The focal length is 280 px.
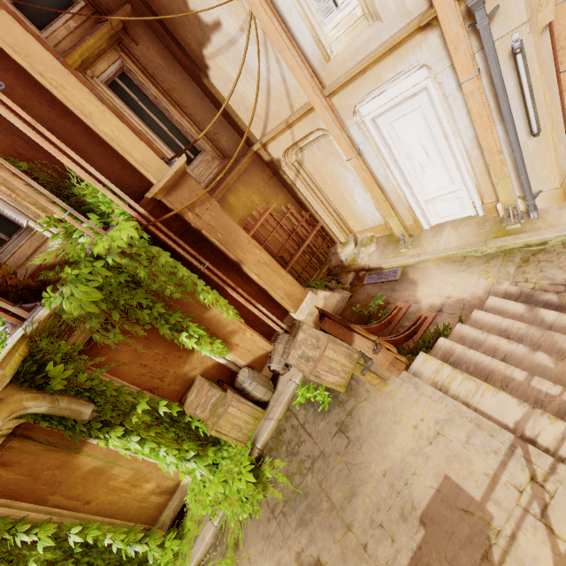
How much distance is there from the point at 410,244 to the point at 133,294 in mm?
7089

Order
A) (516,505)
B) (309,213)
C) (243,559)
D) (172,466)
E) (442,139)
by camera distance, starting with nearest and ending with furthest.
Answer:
(516,505), (243,559), (172,466), (442,139), (309,213)

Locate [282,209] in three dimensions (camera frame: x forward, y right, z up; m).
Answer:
(8.51, -0.01, 2.22)

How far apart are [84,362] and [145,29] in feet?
23.6

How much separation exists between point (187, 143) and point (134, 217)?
361cm

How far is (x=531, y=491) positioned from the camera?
10.3ft

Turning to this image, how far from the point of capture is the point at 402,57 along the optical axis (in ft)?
16.8

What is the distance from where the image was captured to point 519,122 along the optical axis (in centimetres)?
517

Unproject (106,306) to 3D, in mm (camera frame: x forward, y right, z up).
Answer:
(4645, -2896, -385)

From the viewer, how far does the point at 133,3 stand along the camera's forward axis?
6.05 m

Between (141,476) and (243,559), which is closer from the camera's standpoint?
(243,559)

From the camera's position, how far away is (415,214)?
25.8 feet

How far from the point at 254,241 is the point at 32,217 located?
379 centimetres

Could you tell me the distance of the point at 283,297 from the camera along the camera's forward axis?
269 inches

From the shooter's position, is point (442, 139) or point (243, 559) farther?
point (442, 139)

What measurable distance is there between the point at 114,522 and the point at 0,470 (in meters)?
2.25

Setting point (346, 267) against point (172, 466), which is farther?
point (346, 267)

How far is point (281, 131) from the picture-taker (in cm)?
709

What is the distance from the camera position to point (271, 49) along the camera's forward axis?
596cm

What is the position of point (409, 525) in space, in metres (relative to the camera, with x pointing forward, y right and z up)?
(3.63, 1.62, -3.12)

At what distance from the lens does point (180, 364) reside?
5.90 m

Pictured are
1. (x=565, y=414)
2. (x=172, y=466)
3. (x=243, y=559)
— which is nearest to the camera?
(x=565, y=414)

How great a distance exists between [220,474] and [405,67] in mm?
8593
